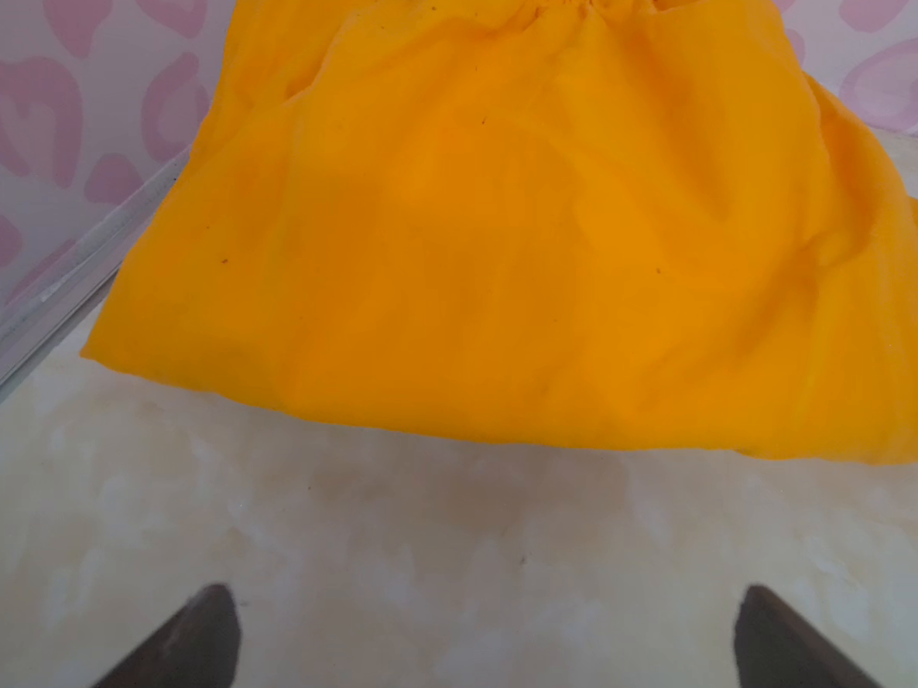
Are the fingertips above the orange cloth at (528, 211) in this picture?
No.
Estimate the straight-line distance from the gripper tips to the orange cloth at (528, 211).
Distance is 114 mm.
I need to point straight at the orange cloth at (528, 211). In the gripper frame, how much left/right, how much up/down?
It's 16 mm to the right and 41 mm up.
